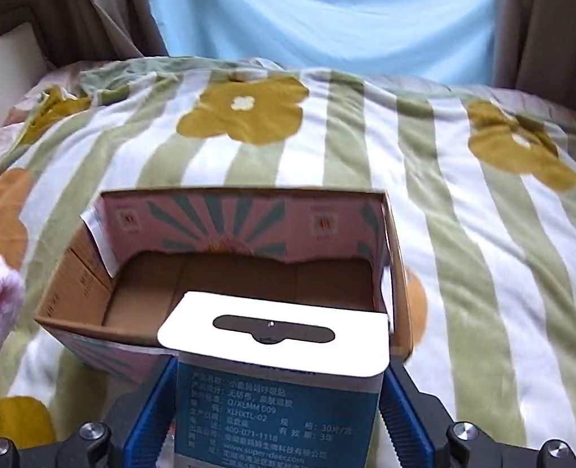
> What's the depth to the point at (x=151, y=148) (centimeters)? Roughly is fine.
55 centimeters.
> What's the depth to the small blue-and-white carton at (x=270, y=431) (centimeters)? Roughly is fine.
9 centimeters.
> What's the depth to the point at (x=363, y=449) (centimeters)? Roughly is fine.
8 centimeters.
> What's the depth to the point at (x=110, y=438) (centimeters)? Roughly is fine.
6 centimeters.
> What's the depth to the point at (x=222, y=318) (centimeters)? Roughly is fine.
11 centimeters.
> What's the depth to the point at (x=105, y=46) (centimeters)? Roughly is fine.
89 centimeters.
